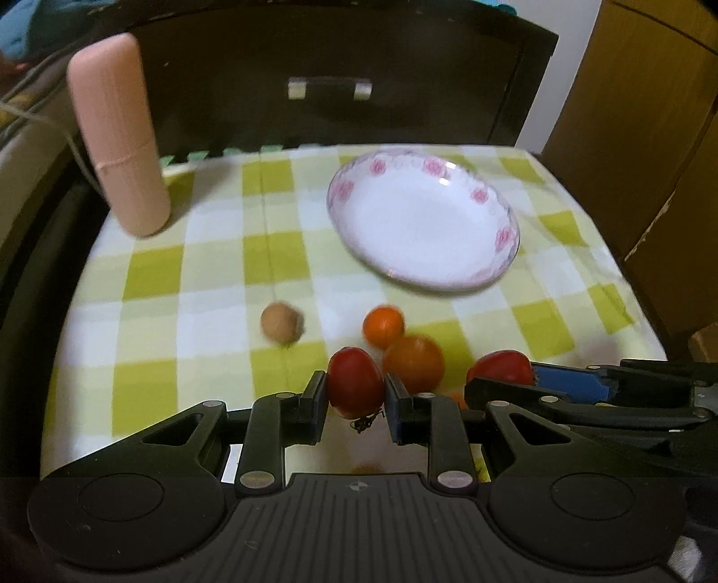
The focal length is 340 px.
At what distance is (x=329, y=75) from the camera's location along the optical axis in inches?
12.10

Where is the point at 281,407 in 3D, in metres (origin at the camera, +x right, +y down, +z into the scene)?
(-0.024, 0.033, 0.101)

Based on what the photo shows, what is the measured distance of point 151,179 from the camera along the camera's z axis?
0.235 metres

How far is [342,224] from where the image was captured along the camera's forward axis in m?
0.276

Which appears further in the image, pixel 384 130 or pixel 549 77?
pixel 549 77

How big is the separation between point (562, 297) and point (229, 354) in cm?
31.1

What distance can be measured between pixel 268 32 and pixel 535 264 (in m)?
0.369

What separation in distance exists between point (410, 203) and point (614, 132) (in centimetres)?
72.6

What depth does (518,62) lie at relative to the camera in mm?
302

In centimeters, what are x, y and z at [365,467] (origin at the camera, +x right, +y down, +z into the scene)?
(0.5, 10.6, 19.8)

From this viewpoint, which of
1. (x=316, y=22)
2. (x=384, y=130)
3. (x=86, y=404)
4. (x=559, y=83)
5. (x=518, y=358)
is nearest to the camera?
(x=518, y=358)

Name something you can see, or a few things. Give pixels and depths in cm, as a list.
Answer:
- brown longan [281, 317]: 22.5 cm
- large tomato [413, 362]: 20.7 cm
- pink ribbed cylinder [119, 135]: 17.9 cm
- small orange fruit [383, 319]: 23.1 cm
- red cherry tomato [355, 381]: 14.0 cm

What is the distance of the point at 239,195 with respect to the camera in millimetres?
316

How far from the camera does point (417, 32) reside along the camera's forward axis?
0.271 metres

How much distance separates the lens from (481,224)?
321 mm

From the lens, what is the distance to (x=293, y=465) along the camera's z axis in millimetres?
193

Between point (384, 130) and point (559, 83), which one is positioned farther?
point (559, 83)

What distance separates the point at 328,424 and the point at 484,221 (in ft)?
0.810
